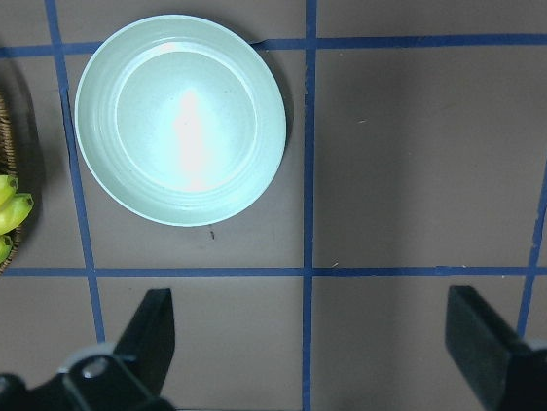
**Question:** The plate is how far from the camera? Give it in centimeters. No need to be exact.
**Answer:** 44 cm

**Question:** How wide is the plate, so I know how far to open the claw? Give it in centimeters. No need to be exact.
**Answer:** 19 cm

